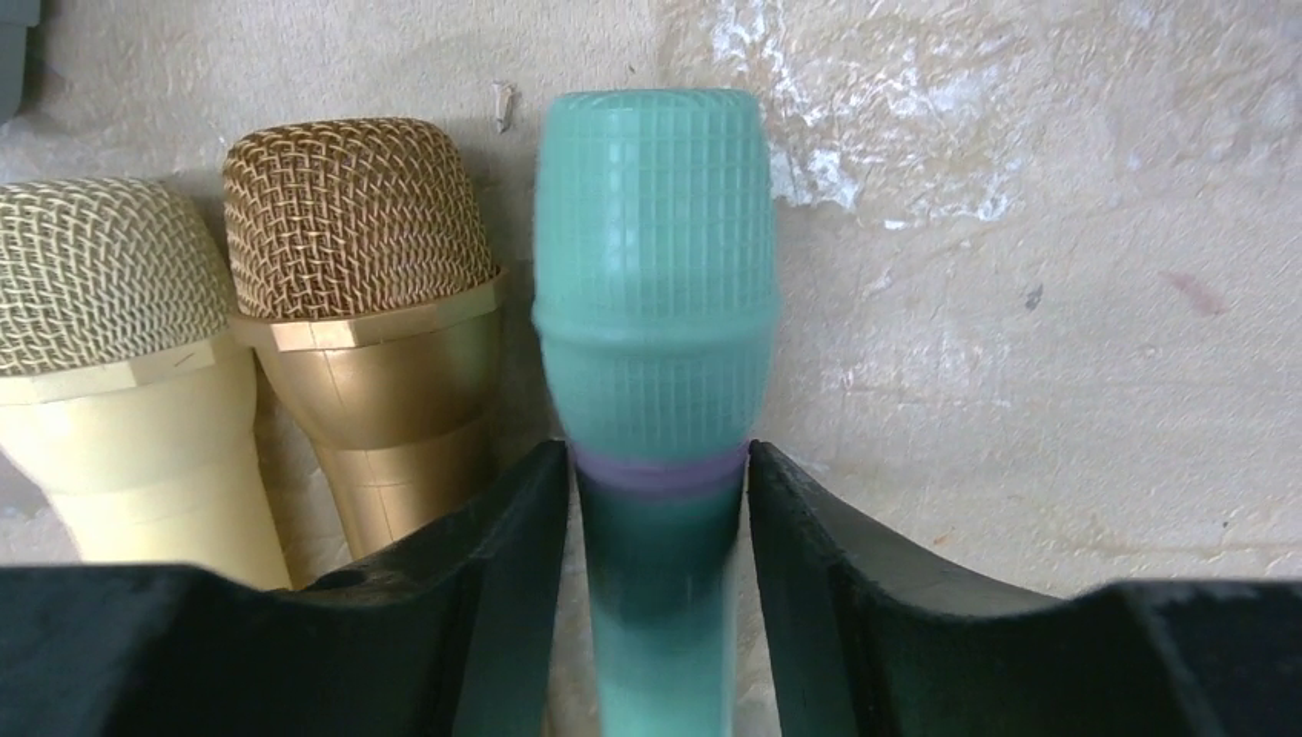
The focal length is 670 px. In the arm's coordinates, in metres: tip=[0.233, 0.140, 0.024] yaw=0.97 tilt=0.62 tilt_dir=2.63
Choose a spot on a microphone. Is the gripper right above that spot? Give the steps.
Microphone: at (367, 275)
Spot straight below the gripper: (654, 495)
Gap right in the image ≈ -0.045 m
Gap up in the image ≈ 0.050 m
Image right, in the arm's axes = (cos(yaw), sin(yaw)) = (cos(0.97), sin(0.97)) = (0.565, 0.825)
Image up, in the arm's axes = (-sin(yaw), cos(yaw)) = (-0.825, 0.565)
Move = gap right × image right + gap up × image up = -0.045 × (0.565, 0.825) + 0.050 × (-0.825, 0.565) = (-0.067, -0.009) m
Goal = tip + move = (0.233, 0.140) + (-0.067, -0.009) = (0.166, 0.131) m
Distance to move = √((-0.067)² + (-0.009)²) = 0.068 m
Lined up (within 0.02 m)? 0.068 ≥ 0.02, so no
